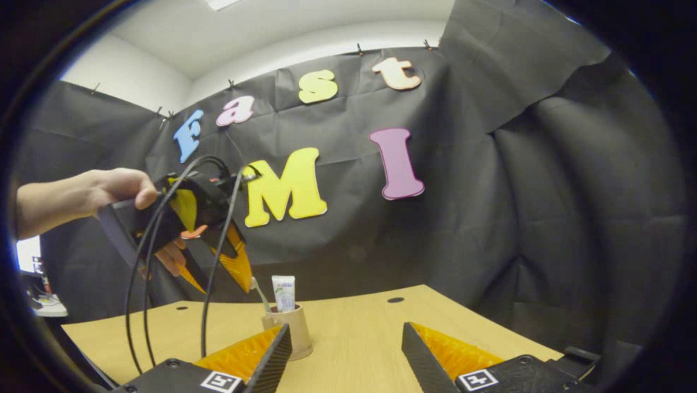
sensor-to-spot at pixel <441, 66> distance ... 869 millimetres
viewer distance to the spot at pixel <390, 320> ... 440 millimetres
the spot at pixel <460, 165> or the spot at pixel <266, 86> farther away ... The spot at pixel <266, 86>
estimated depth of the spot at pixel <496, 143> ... 674 millimetres
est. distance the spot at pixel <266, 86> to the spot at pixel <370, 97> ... 651 millimetres
